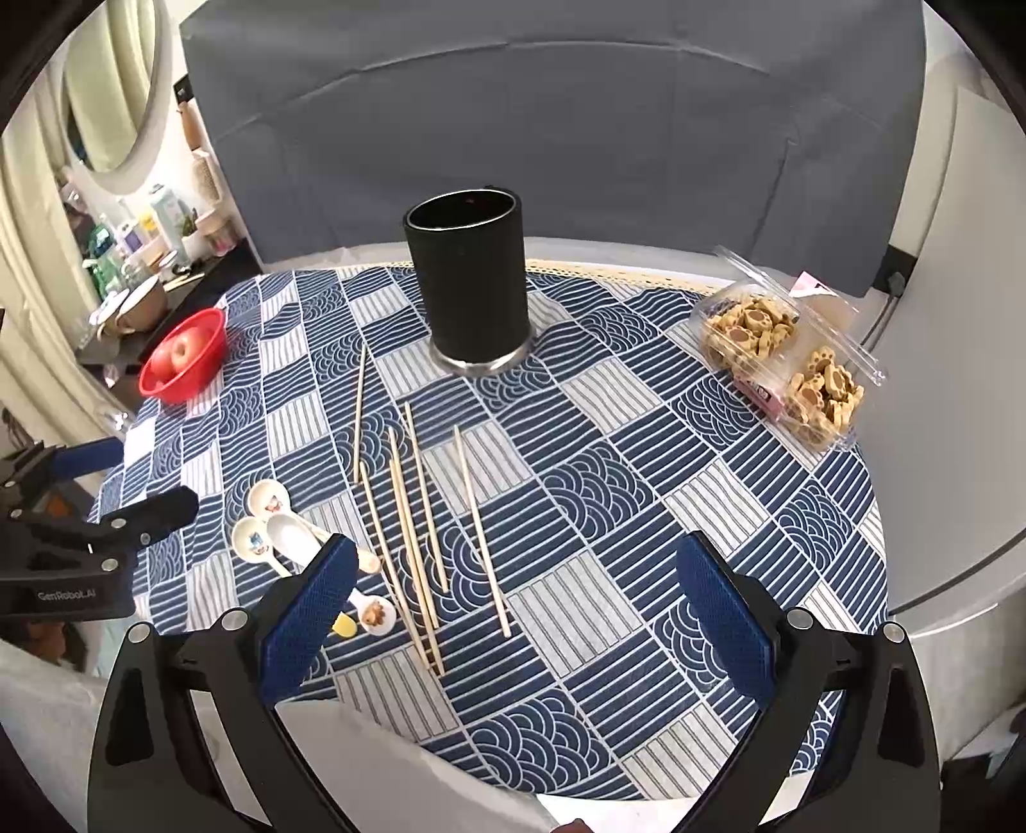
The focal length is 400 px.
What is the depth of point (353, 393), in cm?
40.6
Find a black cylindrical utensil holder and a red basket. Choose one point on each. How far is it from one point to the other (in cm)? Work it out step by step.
Black cylindrical utensil holder: at (465, 238), depth: about 28.8 cm
Red basket: at (201, 371), depth: about 41.6 cm
Offset in the image plane: about 39.9 cm
Depth offset = 41.6 - 28.8 = 12.8 cm
Distance = sqrt(offset in the image plane^2 + depth offset^2) = sqrt(39.9^2 + 12.8^2) = 41.9 cm
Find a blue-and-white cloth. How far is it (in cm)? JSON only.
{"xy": [610, 446], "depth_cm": 34.0}
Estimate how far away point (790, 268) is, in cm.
47.0
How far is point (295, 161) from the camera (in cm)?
48.1
